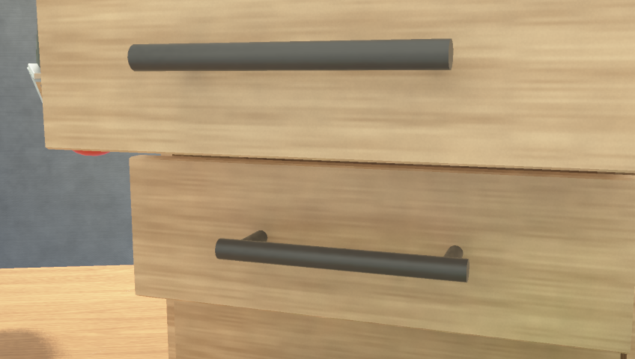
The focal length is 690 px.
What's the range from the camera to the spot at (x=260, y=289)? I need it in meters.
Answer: 0.39
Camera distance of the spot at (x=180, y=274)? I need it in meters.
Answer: 0.40
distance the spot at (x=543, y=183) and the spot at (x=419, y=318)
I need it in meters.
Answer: 0.09
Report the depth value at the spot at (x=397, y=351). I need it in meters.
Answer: 0.41
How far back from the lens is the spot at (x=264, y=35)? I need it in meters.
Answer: 0.29
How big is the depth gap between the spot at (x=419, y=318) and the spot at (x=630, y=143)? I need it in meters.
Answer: 0.11
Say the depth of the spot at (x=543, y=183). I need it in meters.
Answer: 0.33
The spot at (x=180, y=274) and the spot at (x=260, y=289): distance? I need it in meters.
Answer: 0.05
